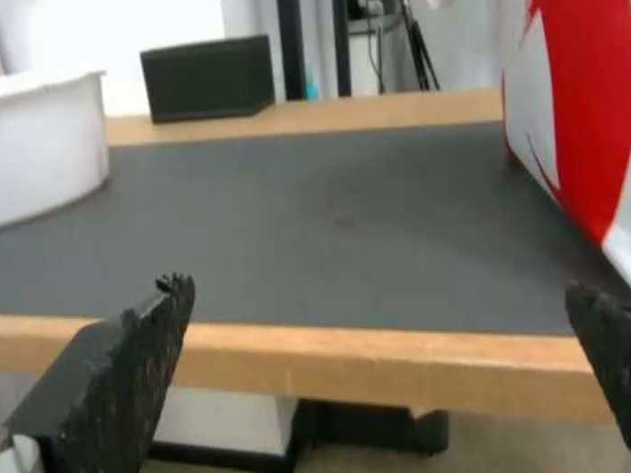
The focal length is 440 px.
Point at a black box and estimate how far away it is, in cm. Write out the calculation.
Pixel: (217, 78)
Edges: (147, 88), (272, 73)
Size in pixels = √((272 - 147)² + (88 - 73)²) = 126 px
True size ≈ 22.5 cm
Distance from the camera = focal length · true size / size in pixels = 440 · 22.5 / 126 = 78.6 cm
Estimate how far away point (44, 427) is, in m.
0.075
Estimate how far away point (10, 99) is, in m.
0.381
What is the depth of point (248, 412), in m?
1.262
